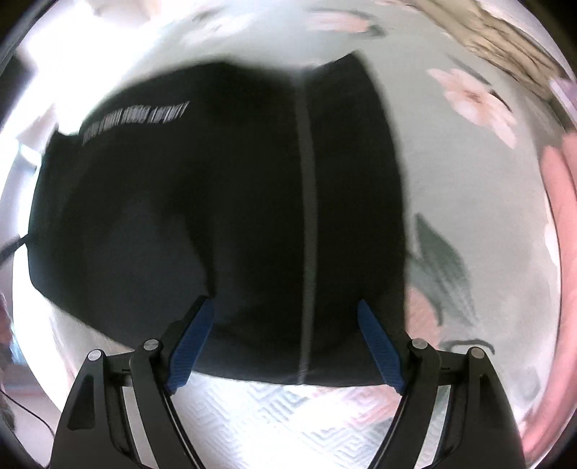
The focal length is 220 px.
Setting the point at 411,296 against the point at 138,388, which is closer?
the point at 138,388

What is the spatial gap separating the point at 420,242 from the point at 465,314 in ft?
0.353

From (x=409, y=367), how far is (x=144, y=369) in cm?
9.6

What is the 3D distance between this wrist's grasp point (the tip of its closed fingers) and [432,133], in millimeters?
300

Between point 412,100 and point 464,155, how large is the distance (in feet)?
0.381

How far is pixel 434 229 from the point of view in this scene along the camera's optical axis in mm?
211

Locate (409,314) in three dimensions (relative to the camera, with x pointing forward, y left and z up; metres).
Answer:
(0.193, -0.125, -0.076)

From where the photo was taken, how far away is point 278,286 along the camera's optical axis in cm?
14.0

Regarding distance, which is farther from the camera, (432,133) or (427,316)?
(432,133)

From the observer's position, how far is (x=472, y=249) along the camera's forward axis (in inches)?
7.85

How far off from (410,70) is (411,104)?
11.5cm

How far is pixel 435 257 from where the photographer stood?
0.205m

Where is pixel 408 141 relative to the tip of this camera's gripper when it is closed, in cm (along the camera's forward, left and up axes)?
(10.9, -15.8, 16.6)

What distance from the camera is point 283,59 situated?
0.959ft

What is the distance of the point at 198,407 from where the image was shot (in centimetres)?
19.4

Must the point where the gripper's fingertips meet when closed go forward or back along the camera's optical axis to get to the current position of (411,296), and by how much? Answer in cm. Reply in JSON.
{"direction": "forward", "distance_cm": 6.9}

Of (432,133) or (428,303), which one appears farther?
(432,133)

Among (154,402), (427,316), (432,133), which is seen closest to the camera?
(154,402)

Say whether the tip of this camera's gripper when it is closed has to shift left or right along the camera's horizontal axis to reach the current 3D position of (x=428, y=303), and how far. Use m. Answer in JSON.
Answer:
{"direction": "right", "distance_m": 0.150}

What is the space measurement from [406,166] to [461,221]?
0.097m

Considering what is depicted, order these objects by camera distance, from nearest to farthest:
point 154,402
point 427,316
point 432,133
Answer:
point 154,402
point 427,316
point 432,133

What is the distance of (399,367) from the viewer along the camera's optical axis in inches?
2.59

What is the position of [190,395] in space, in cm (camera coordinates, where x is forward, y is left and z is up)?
(19.6, 11.5, -18.5)

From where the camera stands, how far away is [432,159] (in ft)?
0.755

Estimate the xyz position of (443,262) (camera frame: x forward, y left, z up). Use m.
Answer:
(0.202, -0.175, -0.024)

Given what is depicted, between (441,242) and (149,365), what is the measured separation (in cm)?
27.3

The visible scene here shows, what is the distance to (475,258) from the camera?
7.75 inches
